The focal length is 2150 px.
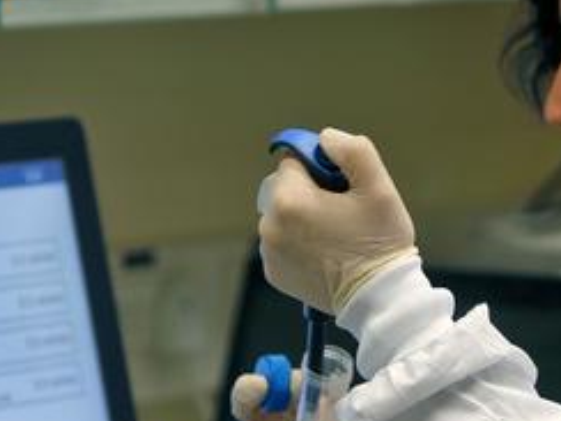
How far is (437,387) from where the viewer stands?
1.35 m

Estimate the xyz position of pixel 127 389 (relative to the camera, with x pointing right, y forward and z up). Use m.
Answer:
(-0.12, 1.71, -0.14)

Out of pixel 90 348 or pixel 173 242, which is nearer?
pixel 90 348

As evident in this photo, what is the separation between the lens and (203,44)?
2149 millimetres

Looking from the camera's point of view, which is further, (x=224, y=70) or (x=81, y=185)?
(x=224, y=70)

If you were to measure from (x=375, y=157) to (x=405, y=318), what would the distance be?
0.36 feet

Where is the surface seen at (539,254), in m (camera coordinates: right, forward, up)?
(0.26, 2.16, -0.04)

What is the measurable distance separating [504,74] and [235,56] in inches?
14.8

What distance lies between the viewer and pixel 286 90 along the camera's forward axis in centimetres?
222

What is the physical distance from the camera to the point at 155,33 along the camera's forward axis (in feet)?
6.92

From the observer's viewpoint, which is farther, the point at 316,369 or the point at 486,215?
the point at 486,215

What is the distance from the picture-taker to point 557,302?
1.92 m

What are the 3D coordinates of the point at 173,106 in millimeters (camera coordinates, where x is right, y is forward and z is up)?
(-106, 2142, 103)

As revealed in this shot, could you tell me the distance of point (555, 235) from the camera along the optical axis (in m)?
2.17

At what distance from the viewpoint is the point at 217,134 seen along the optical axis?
2179 millimetres

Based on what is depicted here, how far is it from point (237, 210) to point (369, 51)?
0.23 meters

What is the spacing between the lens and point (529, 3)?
1725 mm

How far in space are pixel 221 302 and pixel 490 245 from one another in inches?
11.1

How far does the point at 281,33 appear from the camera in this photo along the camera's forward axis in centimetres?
220

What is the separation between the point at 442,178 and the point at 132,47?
426 millimetres

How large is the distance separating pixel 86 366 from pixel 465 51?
2.67ft
